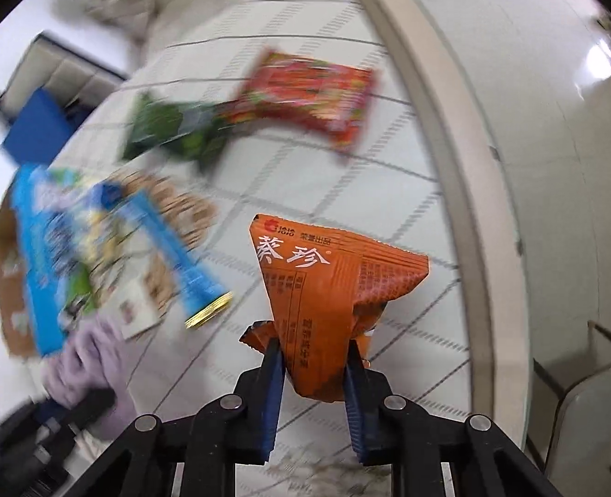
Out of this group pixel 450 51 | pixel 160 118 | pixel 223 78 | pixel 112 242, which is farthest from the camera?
pixel 112 242

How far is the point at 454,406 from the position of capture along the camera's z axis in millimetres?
187

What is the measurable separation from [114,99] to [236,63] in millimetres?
209

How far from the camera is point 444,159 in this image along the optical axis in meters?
0.185

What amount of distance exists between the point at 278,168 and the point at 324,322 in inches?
6.01

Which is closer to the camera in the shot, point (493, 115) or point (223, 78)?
point (223, 78)

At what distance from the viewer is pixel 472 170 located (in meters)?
0.178

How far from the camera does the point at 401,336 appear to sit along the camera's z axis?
0.200 meters

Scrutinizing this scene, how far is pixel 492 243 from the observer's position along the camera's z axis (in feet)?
0.580

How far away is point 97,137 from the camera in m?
0.305

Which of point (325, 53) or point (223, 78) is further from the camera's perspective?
point (223, 78)

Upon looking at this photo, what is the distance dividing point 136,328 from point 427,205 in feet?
1.056

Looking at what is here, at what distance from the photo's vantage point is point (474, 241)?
18.1 centimetres

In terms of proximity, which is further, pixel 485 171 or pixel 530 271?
pixel 530 271

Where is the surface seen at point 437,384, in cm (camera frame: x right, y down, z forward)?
(10.6, 10.8, 19.2)

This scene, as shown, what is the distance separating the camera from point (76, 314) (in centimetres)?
28.2

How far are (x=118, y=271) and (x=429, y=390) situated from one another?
35.4 centimetres

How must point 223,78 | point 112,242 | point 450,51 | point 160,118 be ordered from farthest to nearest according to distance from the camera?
1. point 112,242
2. point 223,78
3. point 160,118
4. point 450,51

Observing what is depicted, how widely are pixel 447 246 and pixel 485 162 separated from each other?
0.071 m

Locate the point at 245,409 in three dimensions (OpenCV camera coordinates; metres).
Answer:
(-0.018, 0.046, 0.072)

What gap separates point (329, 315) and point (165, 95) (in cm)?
30.4

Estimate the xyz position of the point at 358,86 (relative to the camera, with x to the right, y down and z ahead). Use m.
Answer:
(0.036, -0.116, 0.176)

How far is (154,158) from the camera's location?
266mm
